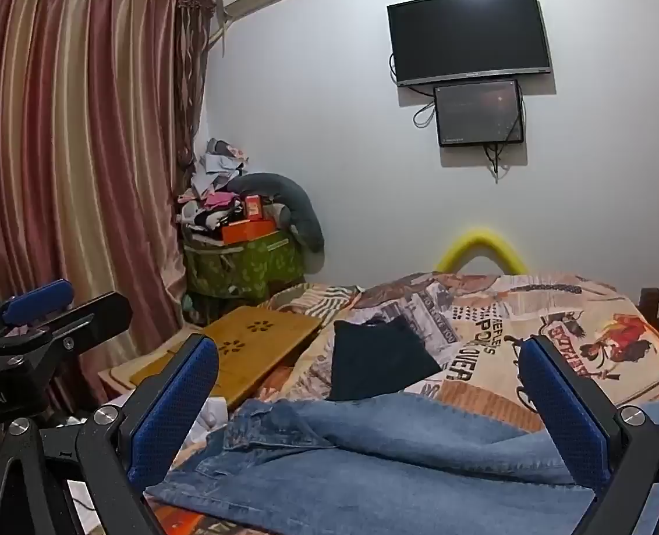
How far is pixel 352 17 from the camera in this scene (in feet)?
5.165

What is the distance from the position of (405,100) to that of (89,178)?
5.338 feet

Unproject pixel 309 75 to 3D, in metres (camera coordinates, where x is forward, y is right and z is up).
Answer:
(1.799, -0.133, 1.059)

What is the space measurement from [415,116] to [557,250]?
951 millimetres

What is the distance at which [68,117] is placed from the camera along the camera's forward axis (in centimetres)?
131.6

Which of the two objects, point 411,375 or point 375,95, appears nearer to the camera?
point 411,375

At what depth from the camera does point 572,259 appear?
1.426 m

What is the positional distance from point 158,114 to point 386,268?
5.365ft

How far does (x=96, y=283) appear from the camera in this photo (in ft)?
4.901

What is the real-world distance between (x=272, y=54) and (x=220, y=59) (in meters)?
0.453

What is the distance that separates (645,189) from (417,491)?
1.674 metres

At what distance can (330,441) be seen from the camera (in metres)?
0.450

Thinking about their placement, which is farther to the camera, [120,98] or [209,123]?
[209,123]

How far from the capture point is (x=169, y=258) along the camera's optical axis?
76.99 inches

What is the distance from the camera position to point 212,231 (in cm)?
180.5

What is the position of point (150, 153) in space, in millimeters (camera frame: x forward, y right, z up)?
(1829, -1054, 631)

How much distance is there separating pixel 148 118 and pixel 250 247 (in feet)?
3.329

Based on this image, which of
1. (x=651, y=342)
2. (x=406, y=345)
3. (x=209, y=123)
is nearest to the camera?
(x=651, y=342)

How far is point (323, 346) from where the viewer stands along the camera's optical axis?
876mm

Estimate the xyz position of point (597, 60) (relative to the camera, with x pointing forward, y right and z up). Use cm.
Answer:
(107.5, 118.3, 91.8)

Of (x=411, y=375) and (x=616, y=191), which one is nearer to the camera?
(x=411, y=375)

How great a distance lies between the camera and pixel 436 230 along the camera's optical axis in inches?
67.93

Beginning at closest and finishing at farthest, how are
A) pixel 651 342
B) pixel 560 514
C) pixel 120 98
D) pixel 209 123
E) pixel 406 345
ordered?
pixel 560 514 < pixel 651 342 < pixel 406 345 < pixel 120 98 < pixel 209 123
